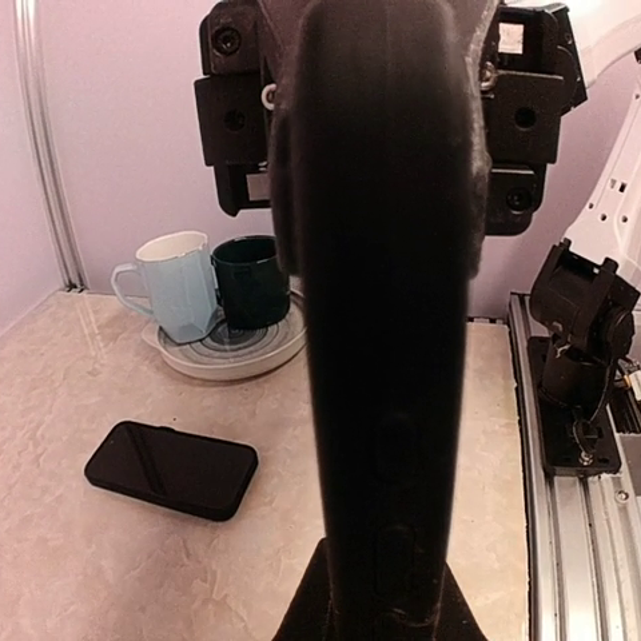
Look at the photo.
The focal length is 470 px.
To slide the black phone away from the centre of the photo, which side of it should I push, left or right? right
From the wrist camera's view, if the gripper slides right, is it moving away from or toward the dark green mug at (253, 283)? away from
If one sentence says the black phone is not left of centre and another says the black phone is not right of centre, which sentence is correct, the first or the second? the second
